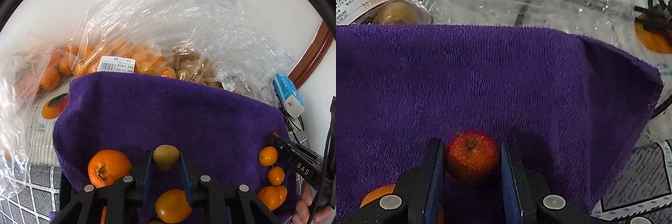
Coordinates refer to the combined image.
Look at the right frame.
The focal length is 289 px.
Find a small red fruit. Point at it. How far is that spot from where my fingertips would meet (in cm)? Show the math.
Where the fingertips would meet: at (473, 154), depth ≈ 12.9 cm
Small red fruit: at (472, 159), depth ≈ 11.7 cm
Forward = object depth − fingertip depth = 11.7 − 12.9 = -1.2 cm
Right of the fingertips ≈ -0.1 cm
Down from the fingertips ≈ -0.1 cm
Straight-line distance = √(forward² + right² + down²) = √((-1.2)² + (-0.1)² + (-0.1)²) = 1.2 cm
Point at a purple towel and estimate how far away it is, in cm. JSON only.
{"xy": [373, 93], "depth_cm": 15.6}
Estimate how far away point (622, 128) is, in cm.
12.7
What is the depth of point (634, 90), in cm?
12.6
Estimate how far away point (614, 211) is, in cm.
11.1
